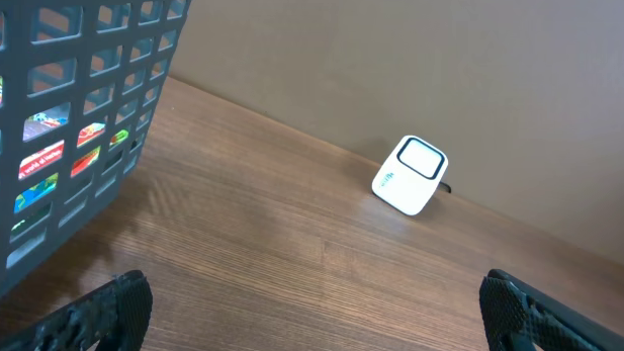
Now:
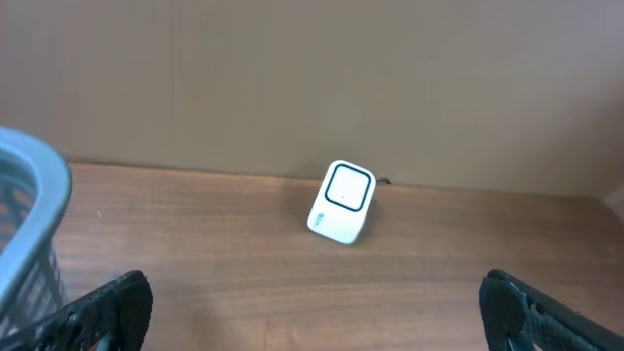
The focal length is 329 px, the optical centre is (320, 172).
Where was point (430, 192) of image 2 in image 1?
[490, 213]
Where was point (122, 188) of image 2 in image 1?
[197, 101]
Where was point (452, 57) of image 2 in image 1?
[546, 53]
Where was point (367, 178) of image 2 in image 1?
[440, 156]
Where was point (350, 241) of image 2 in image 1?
[414, 213]
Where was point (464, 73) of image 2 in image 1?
[554, 75]
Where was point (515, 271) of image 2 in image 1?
[594, 308]
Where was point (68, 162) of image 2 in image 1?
hidden
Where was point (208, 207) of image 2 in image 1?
[274, 142]
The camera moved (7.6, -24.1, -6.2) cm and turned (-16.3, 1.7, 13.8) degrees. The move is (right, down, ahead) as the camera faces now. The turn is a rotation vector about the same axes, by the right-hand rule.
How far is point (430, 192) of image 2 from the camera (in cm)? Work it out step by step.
In image 1: (490, 213)
Lens distortion: small
Without the rotation = (490, 213) rotated by (16.3, -1.7, -13.8) degrees = (475, 78)
Shift in y = 78 − 192 = -114 px
Pixels from centre = 78 − 172 = -94 px
Depth = (focal length × move down − pixels from centre × move ahead) / shift = (329 × (-24.1) − (-94) × (-6.2)) / (-114) = (-7928.9 − 582.8) / (-114) = -8511.7 / (-114) = 74.7 cm
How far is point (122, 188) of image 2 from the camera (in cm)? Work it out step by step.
In image 1: (197, 101)
Lens distortion: small
Without the rotation = (197, 101) rotated by (16.3, -1.7, -13.8) degrees = (146, 31)
Shift in y = 31 − 188 = -157 px
Pixels from centre = 31 − 172 = -141 px
Depth = (focal length × move down − pixels from centre × move ahead) / shift = (329 × (-24.1) − (-141) × (-6.2)) / (-157) = (-7928.9 − 874.2) / (-157) = -8803.1 / (-157) = 56.1 cm
